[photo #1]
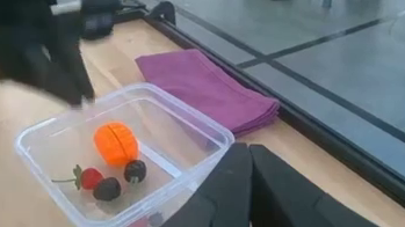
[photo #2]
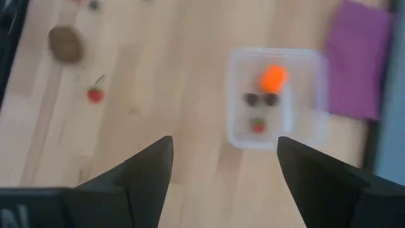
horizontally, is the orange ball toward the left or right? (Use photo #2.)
right

